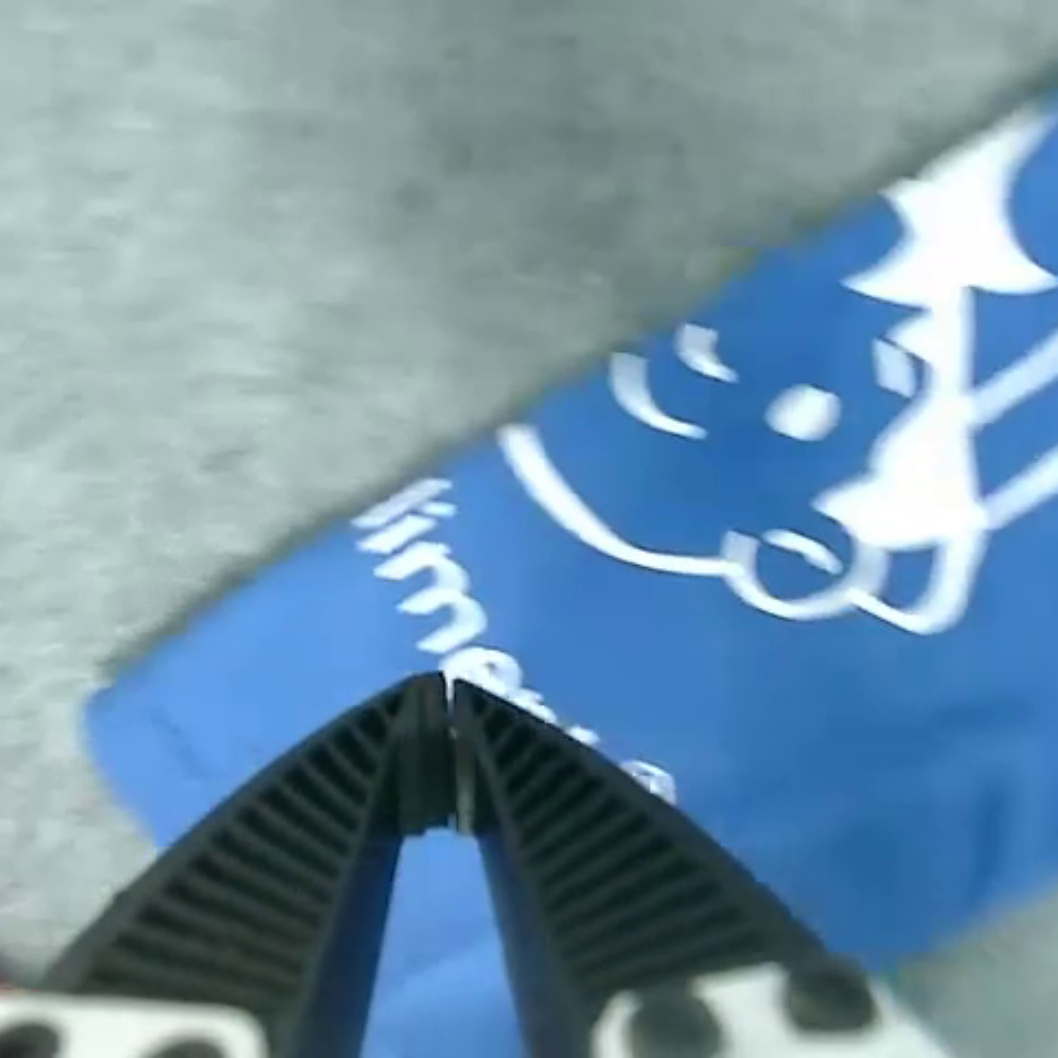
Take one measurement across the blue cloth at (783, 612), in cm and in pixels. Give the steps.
Real span ≈ 14.7 cm
Edge pixels: (632, 350), (965, 925)
Span in the image = √((965 - 632)² + (925 - 350)²) = 664 px
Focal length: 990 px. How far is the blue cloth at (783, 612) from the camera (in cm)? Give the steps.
Distance = focal length × real span / span in the image = 990 × 14.7 / 664 = 21.9 cm
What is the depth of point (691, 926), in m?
0.086
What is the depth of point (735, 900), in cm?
8.9
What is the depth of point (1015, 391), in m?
0.196
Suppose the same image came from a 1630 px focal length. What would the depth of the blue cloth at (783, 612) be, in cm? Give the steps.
Distance = focal length × real span / span in the image = 1630 × 14.7 / 664 = 36.1 cm
